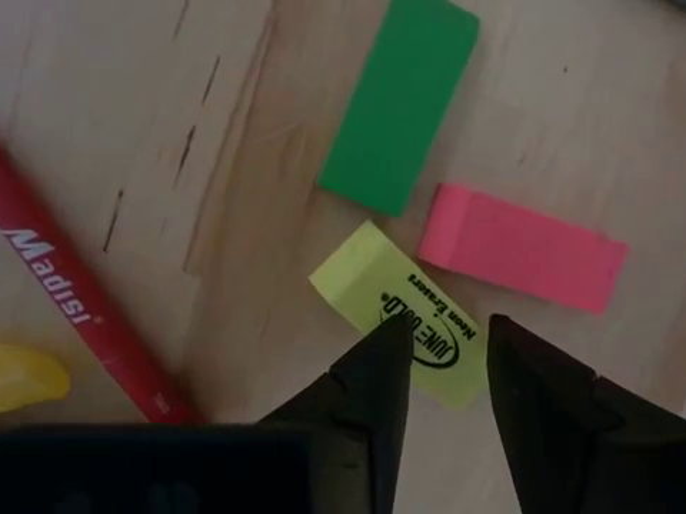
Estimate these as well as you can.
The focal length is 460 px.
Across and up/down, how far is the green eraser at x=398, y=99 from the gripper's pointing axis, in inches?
left: 0.5 inches, then up: 2.1 inches
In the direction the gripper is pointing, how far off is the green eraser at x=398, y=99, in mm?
8 millimeters
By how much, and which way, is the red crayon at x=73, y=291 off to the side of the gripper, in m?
left: 0.078 meters
